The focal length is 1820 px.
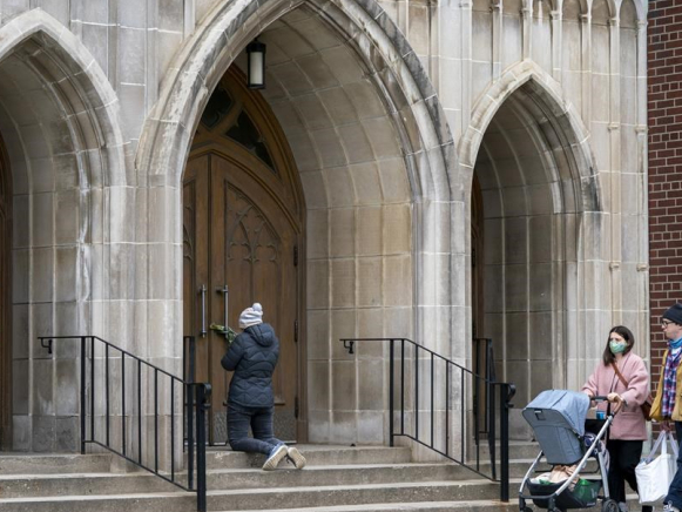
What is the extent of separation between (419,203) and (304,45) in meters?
1.62

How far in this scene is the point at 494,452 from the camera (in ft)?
46.9

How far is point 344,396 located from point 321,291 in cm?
94

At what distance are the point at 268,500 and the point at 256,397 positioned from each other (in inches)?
36.5

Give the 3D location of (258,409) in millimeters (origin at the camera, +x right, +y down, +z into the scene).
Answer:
(-619, 1154, 13702)

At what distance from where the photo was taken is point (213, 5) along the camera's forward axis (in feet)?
45.6

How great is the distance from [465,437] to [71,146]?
13.4 feet

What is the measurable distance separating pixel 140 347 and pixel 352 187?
2992 millimetres

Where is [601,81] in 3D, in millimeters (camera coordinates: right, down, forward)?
(2322, -1553, 16193)

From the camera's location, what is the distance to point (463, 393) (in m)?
14.9

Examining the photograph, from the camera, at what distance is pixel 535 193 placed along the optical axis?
16.4m

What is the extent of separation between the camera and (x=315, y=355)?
15.8 m

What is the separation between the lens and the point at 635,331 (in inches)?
638

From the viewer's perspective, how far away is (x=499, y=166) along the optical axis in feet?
54.6

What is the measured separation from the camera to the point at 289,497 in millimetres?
13150

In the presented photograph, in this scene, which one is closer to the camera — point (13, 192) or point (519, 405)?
point (13, 192)

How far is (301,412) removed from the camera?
624 inches

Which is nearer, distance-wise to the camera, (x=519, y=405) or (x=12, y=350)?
(x=12, y=350)

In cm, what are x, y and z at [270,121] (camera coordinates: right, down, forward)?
(-62, -118, 1589)

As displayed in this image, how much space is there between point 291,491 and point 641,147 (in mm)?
5127
